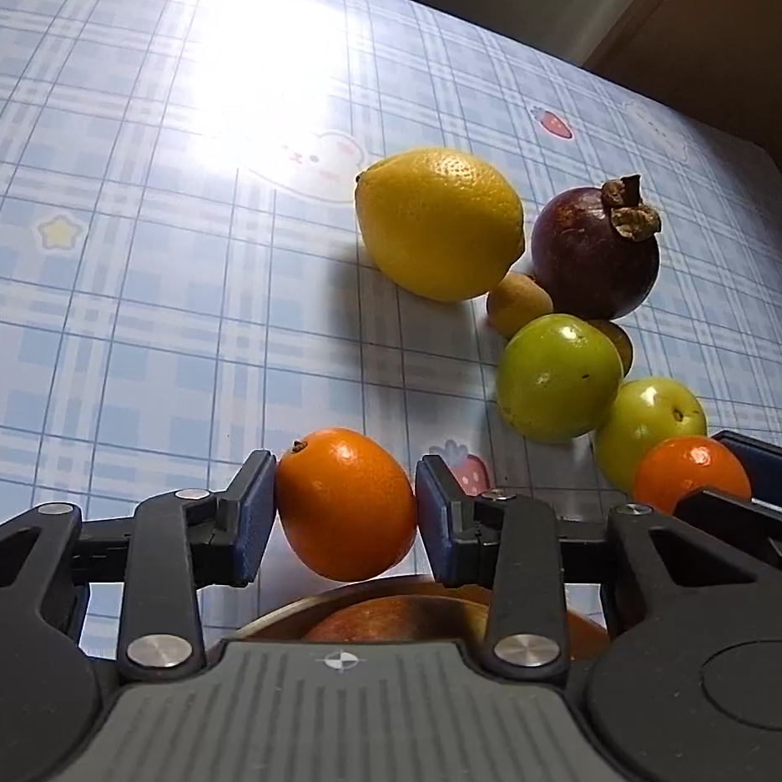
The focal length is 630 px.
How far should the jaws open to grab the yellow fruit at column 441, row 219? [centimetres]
5.7 centimetres
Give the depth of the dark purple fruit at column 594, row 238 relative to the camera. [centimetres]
23.6 centimetres
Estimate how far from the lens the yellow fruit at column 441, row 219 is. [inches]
8.1 inches
